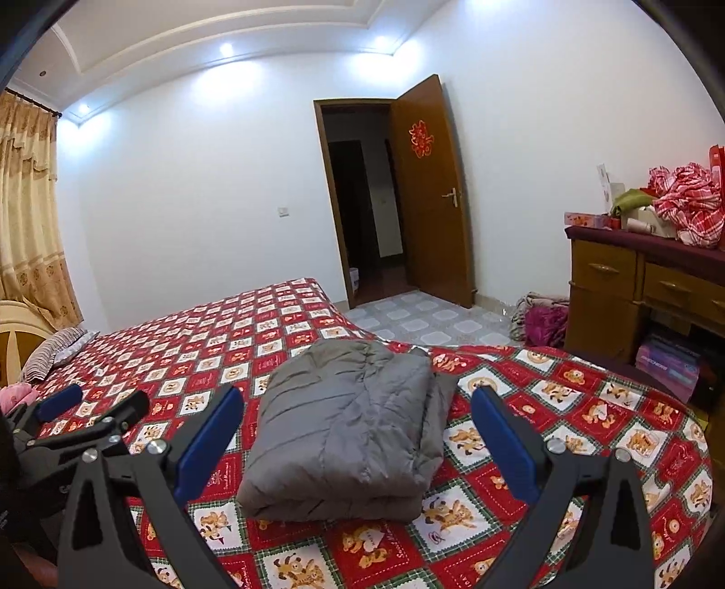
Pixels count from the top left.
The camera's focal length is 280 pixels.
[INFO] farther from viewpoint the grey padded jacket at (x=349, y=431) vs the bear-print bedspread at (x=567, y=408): bear-print bedspread
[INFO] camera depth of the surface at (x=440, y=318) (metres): 2.135
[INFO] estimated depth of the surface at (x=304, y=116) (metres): 2.015
